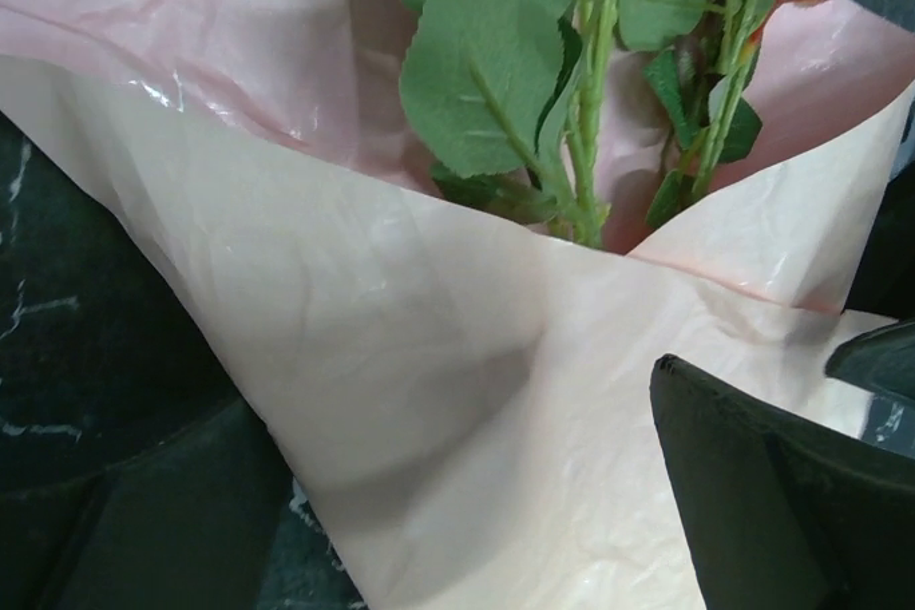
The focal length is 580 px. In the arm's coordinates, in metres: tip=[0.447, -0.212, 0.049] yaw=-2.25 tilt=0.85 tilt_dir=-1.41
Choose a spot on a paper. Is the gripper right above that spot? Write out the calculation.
Paper: pixel (440, 343)
Where the gripper would land: (477, 363)
Error right in the picture ~ -0.013 m
Error up in the picture ~ 0.009 m
Picture right, in the arm's axes = (cos(yaw), sin(yaw)) = (cos(-2.25), sin(-2.25)) = (-0.628, -0.778)
Picture up, in the arm's axes = (-sin(yaw), cos(yaw)) = (0.778, -0.628)
Move = error right * picture right + error up * picture up = -0.013 * (-0.628, -0.778) + 0.009 * (0.778, -0.628) = (0.015, 0.004) m
Goal = tip + move = (0.447, -0.212) + (0.015, 0.004) = (0.462, -0.208) m
Length of the move = sqrt(0.015**2 + 0.004**2) = 0.016 m
Lined up (within 0.02 m)? 0.016 < 0.02, so yes
